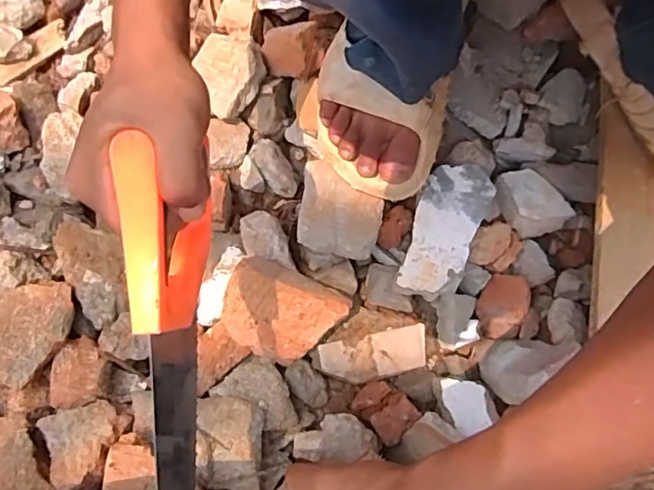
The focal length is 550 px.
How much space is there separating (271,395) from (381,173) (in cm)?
22.0

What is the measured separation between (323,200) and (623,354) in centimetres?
31.6

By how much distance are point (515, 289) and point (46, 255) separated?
44.3 cm

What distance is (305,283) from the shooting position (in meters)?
0.460

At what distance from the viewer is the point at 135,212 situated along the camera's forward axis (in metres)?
0.263

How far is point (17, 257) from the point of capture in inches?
18.67

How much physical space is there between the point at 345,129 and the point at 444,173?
0.106 m

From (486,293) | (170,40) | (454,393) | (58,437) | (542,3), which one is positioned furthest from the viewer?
(542,3)

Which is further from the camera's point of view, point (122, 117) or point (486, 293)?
point (486, 293)

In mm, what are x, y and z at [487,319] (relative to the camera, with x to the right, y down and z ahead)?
(156, 75, 540)

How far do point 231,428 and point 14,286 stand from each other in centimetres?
23.4

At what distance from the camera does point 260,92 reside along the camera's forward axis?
560mm

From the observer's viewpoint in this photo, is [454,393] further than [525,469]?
Yes

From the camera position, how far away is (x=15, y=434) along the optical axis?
419 millimetres

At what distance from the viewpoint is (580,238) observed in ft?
1.895

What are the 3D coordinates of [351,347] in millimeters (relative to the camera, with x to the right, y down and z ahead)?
(22, 95, 500)

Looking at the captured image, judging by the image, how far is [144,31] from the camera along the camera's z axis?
28.6 centimetres

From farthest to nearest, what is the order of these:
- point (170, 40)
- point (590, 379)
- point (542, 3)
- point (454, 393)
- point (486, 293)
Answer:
point (542, 3), point (486, 293), point (454, 393), point (170, 40), point (590, 379)

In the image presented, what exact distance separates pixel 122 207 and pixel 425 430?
323 millimetres

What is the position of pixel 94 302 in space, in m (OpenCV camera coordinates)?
(-0.207, 0.051, 0.471)

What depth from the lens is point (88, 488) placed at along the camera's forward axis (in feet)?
1.379

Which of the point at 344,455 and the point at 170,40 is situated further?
the point at 344,455

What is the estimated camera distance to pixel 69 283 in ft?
1.542
